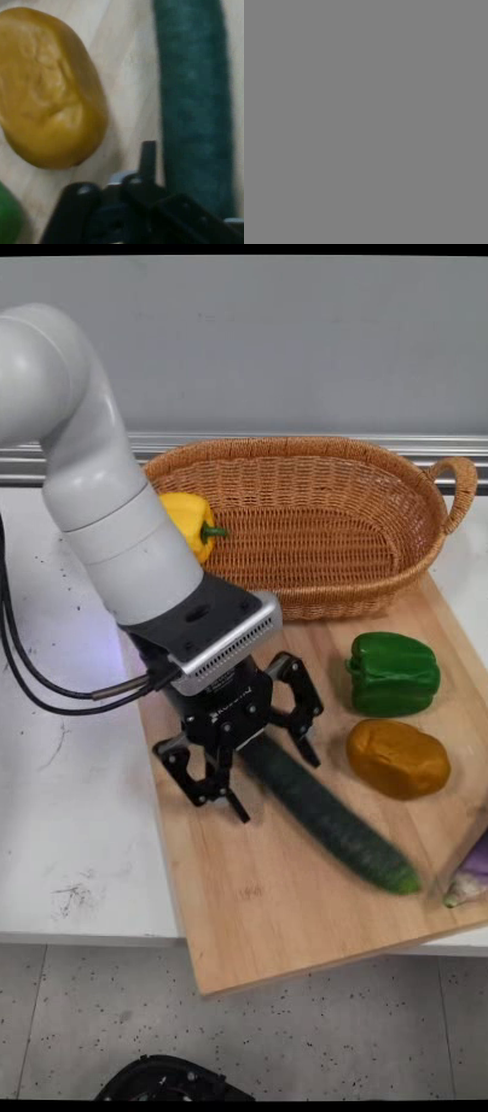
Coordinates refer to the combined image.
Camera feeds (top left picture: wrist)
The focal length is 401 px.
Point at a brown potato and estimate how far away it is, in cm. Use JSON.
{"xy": [40, 88], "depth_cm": 19.0}
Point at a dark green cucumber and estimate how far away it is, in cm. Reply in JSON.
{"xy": [190, 57], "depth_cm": 20.0}
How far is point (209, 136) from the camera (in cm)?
19.3
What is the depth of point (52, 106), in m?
0.189
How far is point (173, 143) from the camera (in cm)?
19.6
